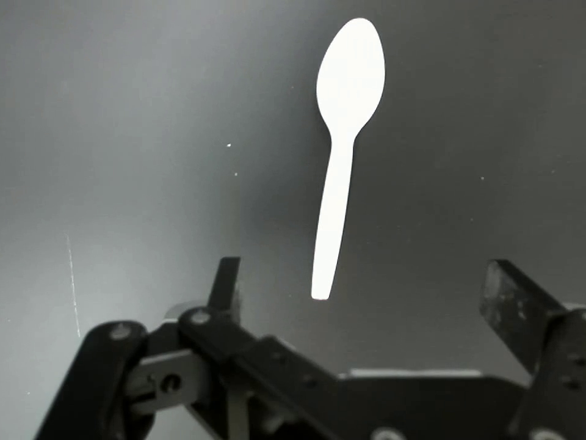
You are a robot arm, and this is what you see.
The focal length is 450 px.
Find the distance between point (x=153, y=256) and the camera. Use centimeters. Looks like 24.4 cm.
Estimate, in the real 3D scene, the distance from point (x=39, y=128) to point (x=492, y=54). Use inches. roughly 9.0 in
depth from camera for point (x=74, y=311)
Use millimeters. Approximately 251 mm.
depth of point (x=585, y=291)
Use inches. About 10.6 in from the camera.
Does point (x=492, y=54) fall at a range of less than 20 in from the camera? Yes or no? Yes
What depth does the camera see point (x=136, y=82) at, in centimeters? It's roughly 21.7 cm from the lens.
